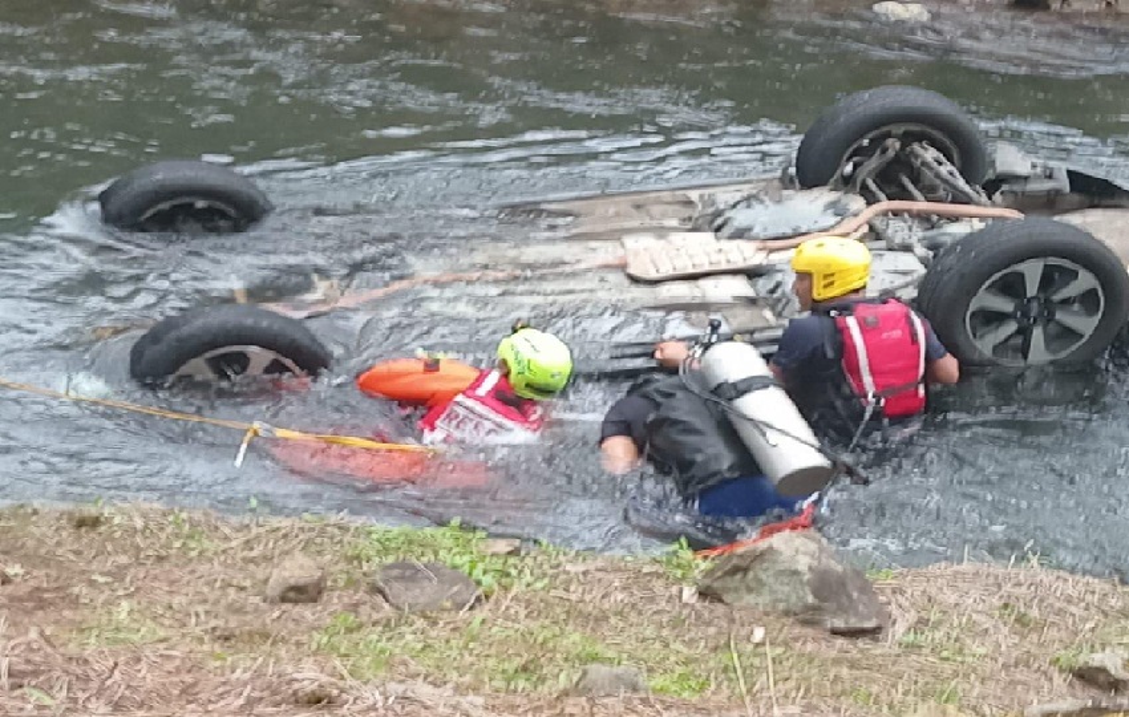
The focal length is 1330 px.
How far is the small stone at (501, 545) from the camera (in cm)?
569.5
